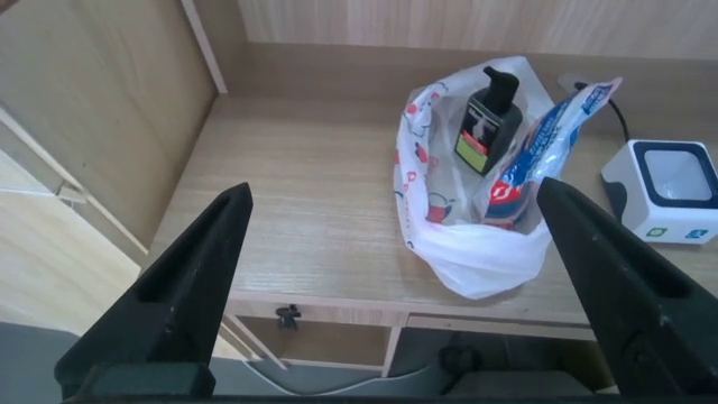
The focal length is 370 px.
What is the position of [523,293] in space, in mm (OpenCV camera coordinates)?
(185, 93, 418)

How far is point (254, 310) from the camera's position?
1.708ft

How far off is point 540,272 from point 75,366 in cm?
45.1

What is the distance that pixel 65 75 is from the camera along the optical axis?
344mm

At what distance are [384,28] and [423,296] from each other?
46.8 cm

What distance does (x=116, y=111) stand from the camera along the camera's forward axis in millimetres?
408

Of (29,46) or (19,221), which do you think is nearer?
(29,46)

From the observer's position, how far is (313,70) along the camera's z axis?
0.635m

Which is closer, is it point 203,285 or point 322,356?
point 203,285

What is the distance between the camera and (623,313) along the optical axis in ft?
0.288

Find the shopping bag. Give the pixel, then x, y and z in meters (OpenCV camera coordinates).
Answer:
[477,253], at (0.115, 0.041, 0.360)

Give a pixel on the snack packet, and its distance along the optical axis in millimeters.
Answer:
[539,146], 361 millimeters

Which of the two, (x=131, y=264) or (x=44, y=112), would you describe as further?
(x=131, y=264)

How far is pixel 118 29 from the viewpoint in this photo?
397 mm

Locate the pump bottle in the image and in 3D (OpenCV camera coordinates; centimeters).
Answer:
(491,121), at (15.9, -10.5, 44.1)

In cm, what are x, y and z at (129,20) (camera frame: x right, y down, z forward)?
(-25.1, -20.9, 40.9)

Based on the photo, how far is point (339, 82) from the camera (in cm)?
61.6

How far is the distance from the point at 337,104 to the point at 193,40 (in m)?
0.222

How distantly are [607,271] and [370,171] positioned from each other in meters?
0.427

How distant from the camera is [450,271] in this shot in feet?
1.246
